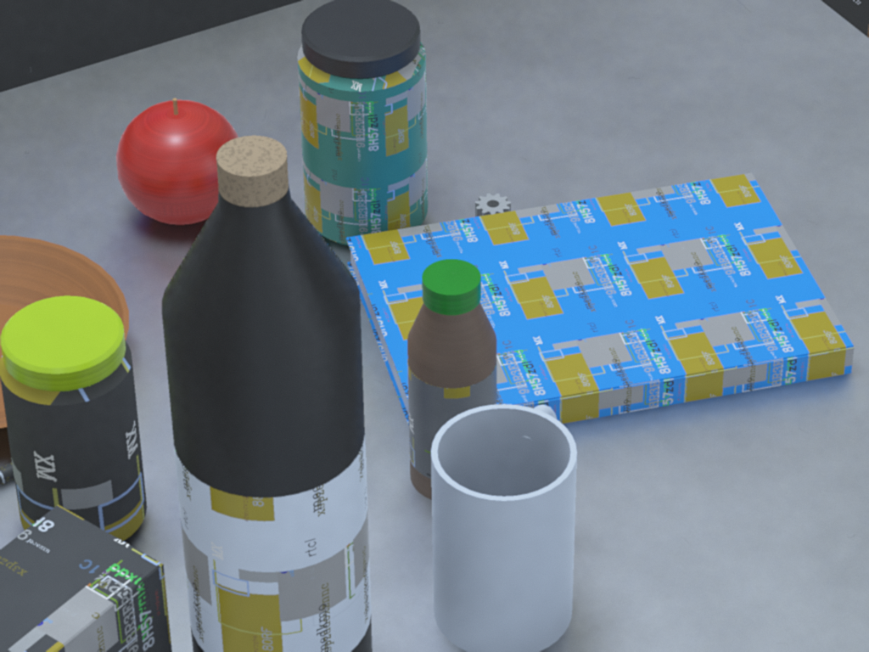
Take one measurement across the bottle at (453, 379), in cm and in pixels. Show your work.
Actual size ≈ 4.5 cm
Edge pixels: (408, 379), (496, 379)
Size in the image = 496 − 408 = 88 px
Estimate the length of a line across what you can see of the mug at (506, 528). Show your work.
Actual size ≈ 6.9 cm
Edge pixels: (432, 528), (574, 528)
Size in the image = 574 − 432 = 142 px
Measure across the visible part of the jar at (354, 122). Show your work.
Actual size ≈ 7.3 cm
Edge pixels: (301, 123), (426, 121)
Size in the image = √((426 − 301)² + (123 − 121)²) = 125 px
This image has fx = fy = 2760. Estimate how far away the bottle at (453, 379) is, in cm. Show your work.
Depth = focal length × actual size / size in the image = 2760 × 4.5 / 88 = 141.1 cm
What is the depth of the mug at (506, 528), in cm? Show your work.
Depth = focal length × actual size / size in the image = 2760 × 6.9 / 142 = 134.1 cm
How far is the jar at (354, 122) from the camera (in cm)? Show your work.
Depth = focal length × actual size / size in the image = 2760 × 7.3 / 125 = 161.2 cm
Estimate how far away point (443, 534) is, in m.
1.340
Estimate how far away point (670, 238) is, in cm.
160.8
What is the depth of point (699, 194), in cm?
164.0
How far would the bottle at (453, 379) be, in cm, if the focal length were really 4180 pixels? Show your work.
Depth = focal length × actual size / size in the image = 4180 × 4.5 / 88 = 213.8 cm
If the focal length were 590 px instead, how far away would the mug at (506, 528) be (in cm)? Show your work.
Depth = focal length × actual size / size in the image = 590 × 6.9 / 142 = 28.7 cm
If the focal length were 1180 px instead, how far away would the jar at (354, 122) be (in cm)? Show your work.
Depth = focal length × actual size / size in the image = 1180 × 7.3 / 125 = 68.9 cm
